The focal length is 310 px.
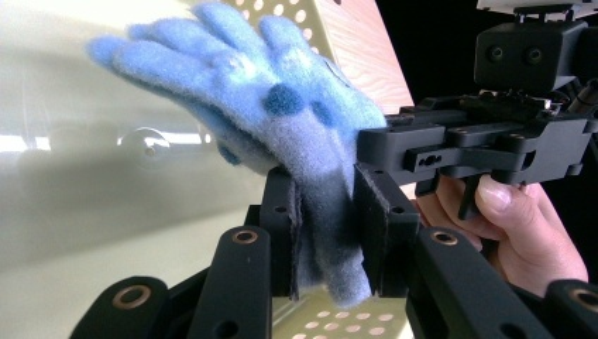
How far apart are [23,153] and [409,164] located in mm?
168

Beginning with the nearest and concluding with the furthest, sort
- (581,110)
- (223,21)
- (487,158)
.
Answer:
(223,21) < (487,158) < (581,110)

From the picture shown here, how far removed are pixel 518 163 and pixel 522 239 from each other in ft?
0.21

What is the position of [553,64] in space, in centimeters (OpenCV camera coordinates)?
(12.9, -5.3, 15.4)

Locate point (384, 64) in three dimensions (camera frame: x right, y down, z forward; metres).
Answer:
(0.162, -0.200, 0.580)

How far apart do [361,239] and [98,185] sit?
137mm

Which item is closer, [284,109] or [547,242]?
[284,109]

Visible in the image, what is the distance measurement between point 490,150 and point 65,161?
0.640ft

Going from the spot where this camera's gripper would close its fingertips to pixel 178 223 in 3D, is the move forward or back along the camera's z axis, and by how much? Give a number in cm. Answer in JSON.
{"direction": "forward", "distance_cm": 6.6}

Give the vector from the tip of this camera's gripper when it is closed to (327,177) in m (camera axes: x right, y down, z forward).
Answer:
(-0.001, -0.005, -0.027)

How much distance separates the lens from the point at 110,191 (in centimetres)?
15.6

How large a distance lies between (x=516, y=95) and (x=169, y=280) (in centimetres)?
22.1

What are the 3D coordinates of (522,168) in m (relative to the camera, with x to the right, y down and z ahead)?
(0.102, 0.000, 0.138)

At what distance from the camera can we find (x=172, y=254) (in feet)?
0.56

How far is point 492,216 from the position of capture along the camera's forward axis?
0.515 ft

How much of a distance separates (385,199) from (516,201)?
4.82 inches

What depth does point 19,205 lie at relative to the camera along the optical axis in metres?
0.13

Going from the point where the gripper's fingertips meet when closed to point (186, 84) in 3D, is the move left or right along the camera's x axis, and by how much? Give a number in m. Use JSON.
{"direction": "left", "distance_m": 0.042}

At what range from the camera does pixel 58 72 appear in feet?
0.50

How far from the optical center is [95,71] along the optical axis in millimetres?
166

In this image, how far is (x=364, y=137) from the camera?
0.363ft

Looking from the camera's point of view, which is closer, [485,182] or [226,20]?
[226,20]

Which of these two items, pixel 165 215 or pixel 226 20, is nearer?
pixel 226 20

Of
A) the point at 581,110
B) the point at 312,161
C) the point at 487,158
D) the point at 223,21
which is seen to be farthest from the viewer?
the point at 581,110

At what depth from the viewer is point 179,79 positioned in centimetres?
8.8

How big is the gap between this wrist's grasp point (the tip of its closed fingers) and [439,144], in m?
0.06

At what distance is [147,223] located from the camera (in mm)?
166
